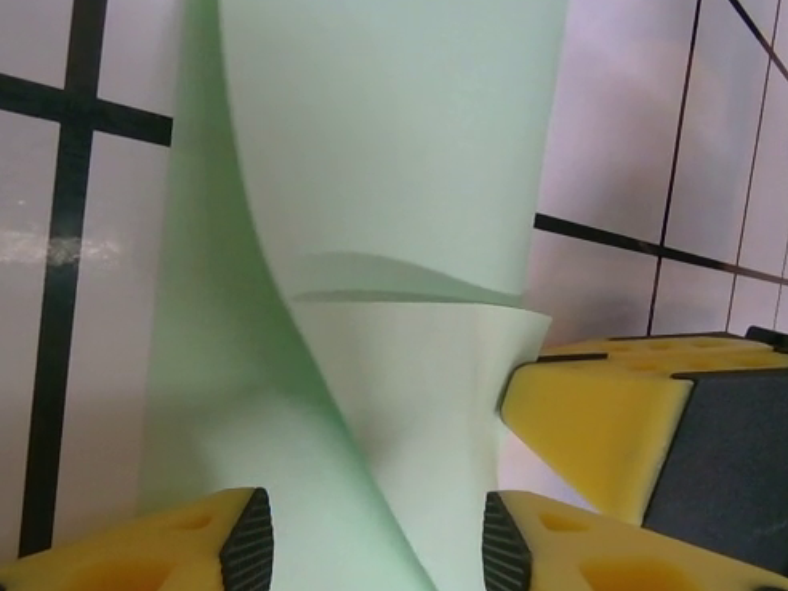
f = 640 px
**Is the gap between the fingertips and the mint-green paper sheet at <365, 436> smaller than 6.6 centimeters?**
Yes

